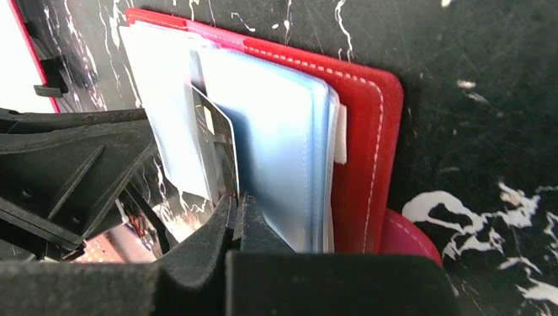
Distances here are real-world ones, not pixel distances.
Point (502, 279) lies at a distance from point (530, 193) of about 2.6 cm.
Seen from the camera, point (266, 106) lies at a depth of 12.1 cm.
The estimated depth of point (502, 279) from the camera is 9.1 cm.
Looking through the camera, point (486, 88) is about 7.5 cm away.
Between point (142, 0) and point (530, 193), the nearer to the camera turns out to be point (530, 193).
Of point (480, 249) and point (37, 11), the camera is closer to point (480, 249).
